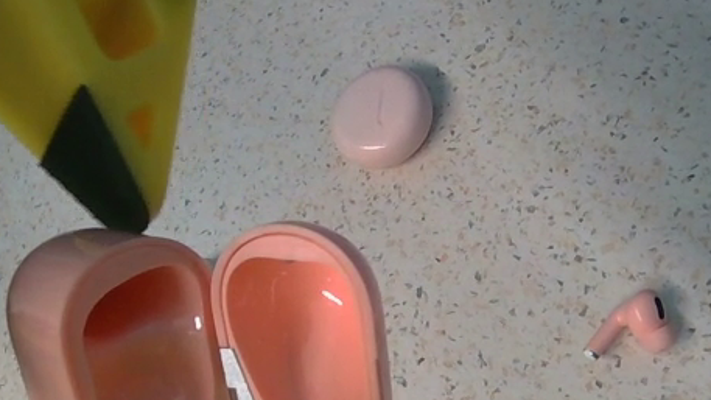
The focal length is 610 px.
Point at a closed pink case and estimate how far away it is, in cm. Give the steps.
Pixel: (383, 115)
Edges: (344, 157), (422, 79)
Apparent size = sqrt((422 - 344)^2 + (157 - 79)^2) = 110 px
Actual size: about 5.0 cm
Distance from the camera = focal length * actual size / apparent size = 610 * 5.0 / 110 = 27.7 cm
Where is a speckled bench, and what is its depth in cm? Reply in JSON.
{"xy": [658, 44], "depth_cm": 24.6}
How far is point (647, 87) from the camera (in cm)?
24.3
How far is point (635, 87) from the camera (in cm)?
24.5
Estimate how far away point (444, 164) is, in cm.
27.5
